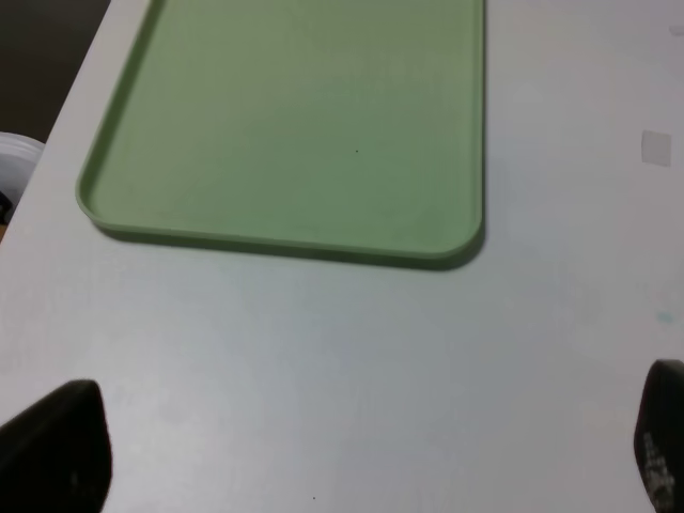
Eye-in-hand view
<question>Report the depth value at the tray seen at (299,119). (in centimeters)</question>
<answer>46.9</answer>
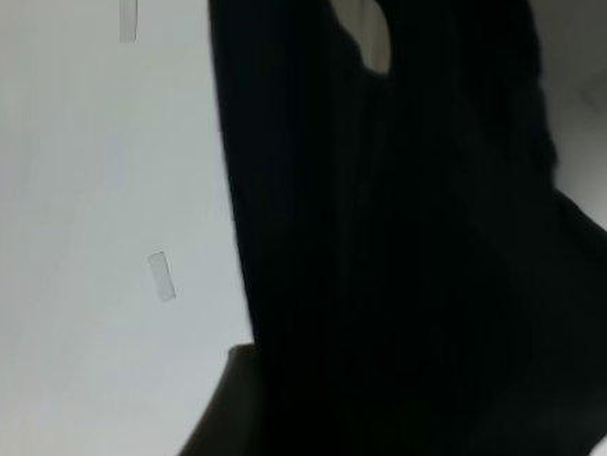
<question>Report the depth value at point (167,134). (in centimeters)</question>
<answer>51.2</answer>
